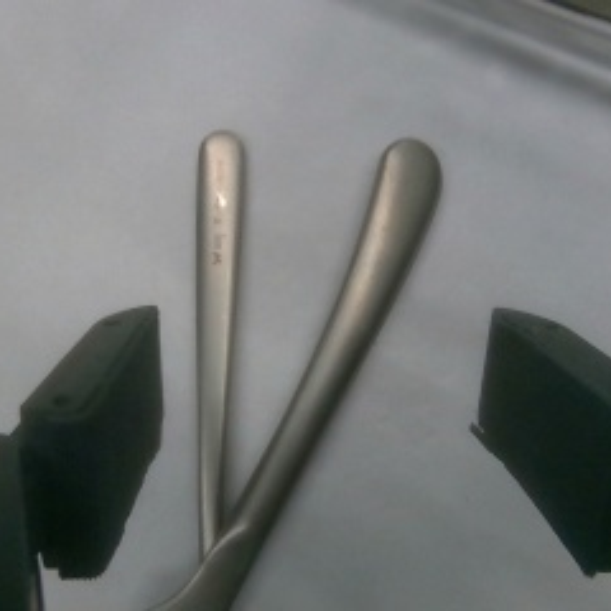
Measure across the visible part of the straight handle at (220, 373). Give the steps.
Physical span ≈ 10.8 cm
Opposite edges: (220, 133), (220, 530)
Span in the image = 530 − 133 = 397 px
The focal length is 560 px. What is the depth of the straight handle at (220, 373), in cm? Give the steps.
Depth = focal length × physical span ÷ span in the image = 560 × 10.8 ÷ 397 = 15.2 cm
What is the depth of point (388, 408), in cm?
14.4
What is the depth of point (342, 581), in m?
0.140
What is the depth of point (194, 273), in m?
0.154
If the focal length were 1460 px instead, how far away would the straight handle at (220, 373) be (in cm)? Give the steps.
Depth = focal length × physical span ÷ span in the image = 1460 × 10.8 ÷ 397 = 39.7 cm
